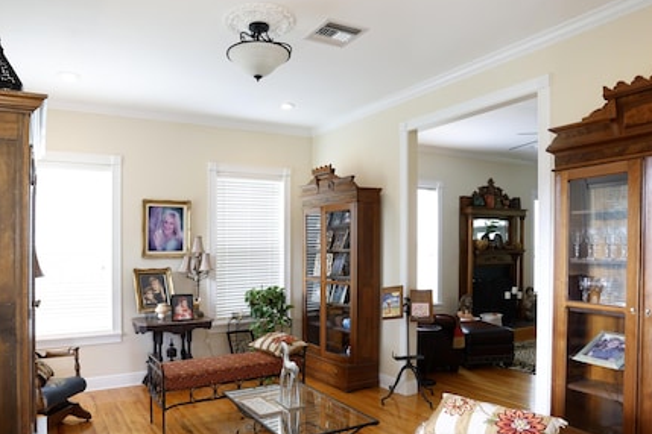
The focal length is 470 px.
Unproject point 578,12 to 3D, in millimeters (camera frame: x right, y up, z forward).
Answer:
(1562, 1265, 3172)

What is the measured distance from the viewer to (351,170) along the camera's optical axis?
545cm

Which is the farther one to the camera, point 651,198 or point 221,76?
point 221,76

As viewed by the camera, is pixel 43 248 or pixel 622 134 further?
pixel 43 248

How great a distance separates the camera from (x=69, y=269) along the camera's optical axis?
14.8ft

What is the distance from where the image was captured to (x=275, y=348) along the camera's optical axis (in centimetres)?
409

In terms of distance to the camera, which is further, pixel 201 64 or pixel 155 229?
pixel 155 229

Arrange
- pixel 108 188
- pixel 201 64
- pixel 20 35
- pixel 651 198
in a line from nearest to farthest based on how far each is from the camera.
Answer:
pixel 651 198, pixel 20 35, pixel 201 64, pixel 108 188

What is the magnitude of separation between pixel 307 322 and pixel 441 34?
341 centimetres

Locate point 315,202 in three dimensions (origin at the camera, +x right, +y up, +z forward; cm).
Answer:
(-14, 15, 533)

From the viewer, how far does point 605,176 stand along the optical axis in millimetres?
2867

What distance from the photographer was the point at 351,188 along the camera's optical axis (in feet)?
15.7

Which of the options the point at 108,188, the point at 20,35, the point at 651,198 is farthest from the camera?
the point at 108,188

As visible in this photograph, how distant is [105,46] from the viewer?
11.1ft

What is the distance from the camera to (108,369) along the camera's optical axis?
4.61 m

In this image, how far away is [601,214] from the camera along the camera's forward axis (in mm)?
2934

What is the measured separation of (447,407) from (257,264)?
350cm

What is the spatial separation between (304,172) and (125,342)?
117 inches

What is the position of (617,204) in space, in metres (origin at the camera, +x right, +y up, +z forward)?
(1.66, 0.06, 2.84)

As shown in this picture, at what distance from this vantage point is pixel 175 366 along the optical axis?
12.2ft

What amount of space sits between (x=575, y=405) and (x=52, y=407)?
3736 millimetres

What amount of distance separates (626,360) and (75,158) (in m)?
4.77

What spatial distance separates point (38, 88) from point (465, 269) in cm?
594
